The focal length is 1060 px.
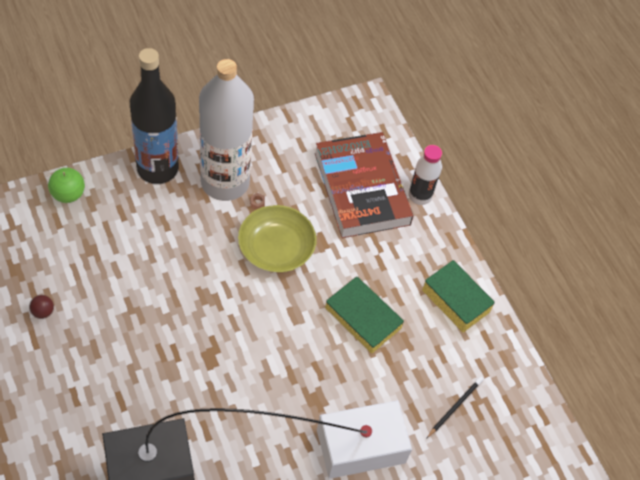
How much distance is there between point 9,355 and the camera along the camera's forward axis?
1692 mm

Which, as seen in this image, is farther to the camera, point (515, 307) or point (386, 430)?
point (515, 307)

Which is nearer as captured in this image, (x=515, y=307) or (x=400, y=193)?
(x=400, y=193)

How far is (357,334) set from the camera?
68.61 inches

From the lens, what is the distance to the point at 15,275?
1.77 m

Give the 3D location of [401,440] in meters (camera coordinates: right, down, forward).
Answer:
(0.124, 0.304, 1.604)

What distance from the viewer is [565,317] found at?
2.91m

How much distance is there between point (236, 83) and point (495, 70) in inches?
72.91

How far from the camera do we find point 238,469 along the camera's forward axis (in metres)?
1.63

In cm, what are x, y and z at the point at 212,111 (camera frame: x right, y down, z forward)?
(-17.1, -20.4, 167.9)

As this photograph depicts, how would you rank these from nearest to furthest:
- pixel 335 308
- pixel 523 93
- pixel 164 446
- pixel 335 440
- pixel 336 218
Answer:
pixel 164 446
pixel 335 440
pixel 335 308
pixel 336 218
pixel 523 93

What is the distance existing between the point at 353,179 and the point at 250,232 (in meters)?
0.21

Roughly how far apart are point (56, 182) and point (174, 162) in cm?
20.5

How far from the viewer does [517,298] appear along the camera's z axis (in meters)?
2.93

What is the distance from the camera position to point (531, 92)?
10.890ft

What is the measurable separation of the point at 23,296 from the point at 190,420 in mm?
355

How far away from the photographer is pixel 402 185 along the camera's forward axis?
1891mm
